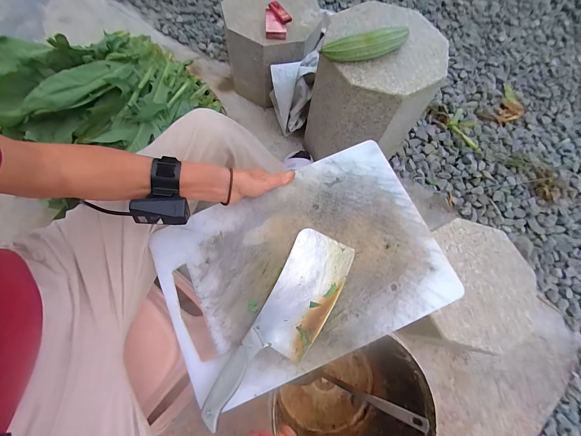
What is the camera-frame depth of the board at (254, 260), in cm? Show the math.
Edge pixels: (174, 330), (420, 214)
Real size across the line of sight ≈ 40.2 cm
Apparent size = √((420 - 174)² + (330 - 214)²) = 272 px
Focal length ≈ 280 px
Distance = focal length × real size / apparent size = 280 × 40.2 / 272 = 41.4 cm
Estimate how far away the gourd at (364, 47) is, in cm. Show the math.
Edge pixels: (319, 52), (409, 31)
Real size across the line of sight ≈ 18.6 cm
Apparent size = √((409 - 319)² + (52 - 31)²) = 92 px
Distance = focal length × real size / apparent size = 280 × 18.6 / 92 = 56.6 cm
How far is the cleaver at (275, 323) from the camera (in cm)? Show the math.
Edge pixels: (326, 235), (214, 432)
Real size across the line of sight ≈ 30.9 cm
Apparent size = √((326 - 214)² + (432 - 235)²) = 227 px
Distance = focal length × real size / apparent size = 280 × 30.9 / 227 = 38.1 cm
